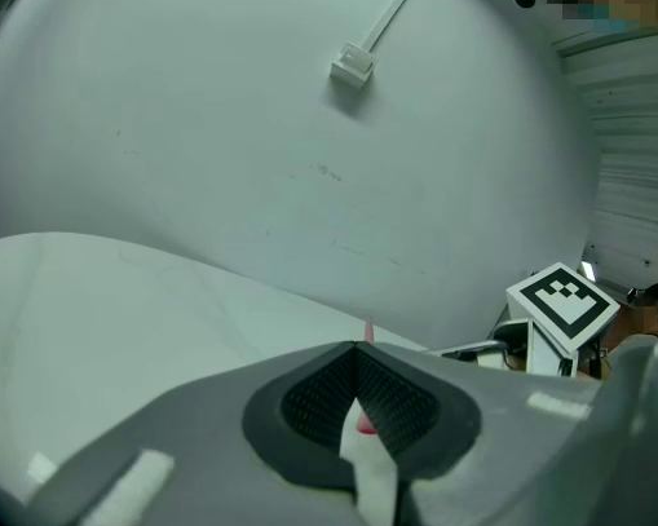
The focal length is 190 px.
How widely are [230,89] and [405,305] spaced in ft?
2.445

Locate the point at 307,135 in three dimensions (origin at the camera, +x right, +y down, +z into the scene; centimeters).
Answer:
(-5.5, -28.7, 38.7)

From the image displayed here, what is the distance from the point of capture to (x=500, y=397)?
0.134 ft

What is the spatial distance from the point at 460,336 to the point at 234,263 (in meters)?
0.862

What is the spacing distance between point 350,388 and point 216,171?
1.564 feet

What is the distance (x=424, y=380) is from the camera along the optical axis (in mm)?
64

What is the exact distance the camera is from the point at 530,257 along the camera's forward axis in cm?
63.4

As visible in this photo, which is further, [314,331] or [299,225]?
[299,225]

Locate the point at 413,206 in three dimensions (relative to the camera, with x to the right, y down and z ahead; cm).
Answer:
(22.4, -15.1, 47.7)

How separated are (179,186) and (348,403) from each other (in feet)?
1.721

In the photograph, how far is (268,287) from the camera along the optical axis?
0.471 metres

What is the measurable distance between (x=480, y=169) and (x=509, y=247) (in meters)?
0.363

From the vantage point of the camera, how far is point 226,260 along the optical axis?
45.7 cm

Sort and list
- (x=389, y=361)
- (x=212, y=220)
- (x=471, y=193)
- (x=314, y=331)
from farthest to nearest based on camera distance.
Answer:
1. (x=471, y=193)
2. (x=212, y=220)
3. (x=314, y=331)
4. (x=389, y=361)

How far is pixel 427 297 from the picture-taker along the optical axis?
0.584 meters

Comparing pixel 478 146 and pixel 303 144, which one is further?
pixel 478 146

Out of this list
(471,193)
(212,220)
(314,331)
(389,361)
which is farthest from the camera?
(471,193)

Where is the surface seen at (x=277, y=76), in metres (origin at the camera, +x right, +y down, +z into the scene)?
(-0.130, -0.417, 0.329)

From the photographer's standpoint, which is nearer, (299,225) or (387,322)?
(299,225)

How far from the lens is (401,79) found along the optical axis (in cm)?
35.6

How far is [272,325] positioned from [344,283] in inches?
9.13

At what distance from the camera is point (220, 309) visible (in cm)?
32.5

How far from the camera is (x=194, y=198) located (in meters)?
0.398
